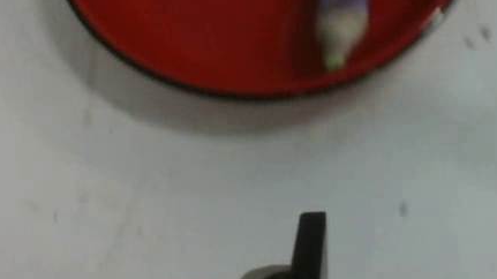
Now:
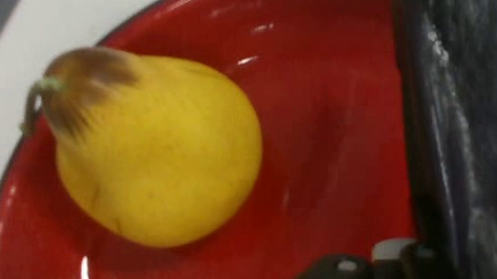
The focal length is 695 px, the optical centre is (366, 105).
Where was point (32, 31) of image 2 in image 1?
out of view
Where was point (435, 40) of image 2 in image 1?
out of view
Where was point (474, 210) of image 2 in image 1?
out of view
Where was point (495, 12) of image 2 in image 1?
out of view
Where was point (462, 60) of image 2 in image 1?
out of view
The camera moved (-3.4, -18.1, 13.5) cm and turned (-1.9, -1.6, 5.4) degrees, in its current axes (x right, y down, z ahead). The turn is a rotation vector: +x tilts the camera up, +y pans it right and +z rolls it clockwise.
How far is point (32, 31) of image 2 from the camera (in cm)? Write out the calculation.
Match in image 1: out of view, so can't triangulate
Depth by eye ≈ 33.9 cm
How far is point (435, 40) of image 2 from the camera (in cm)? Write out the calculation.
Match in image 1: out of view, so can't triangulate
Depth by eye ≈ 15.4 cm
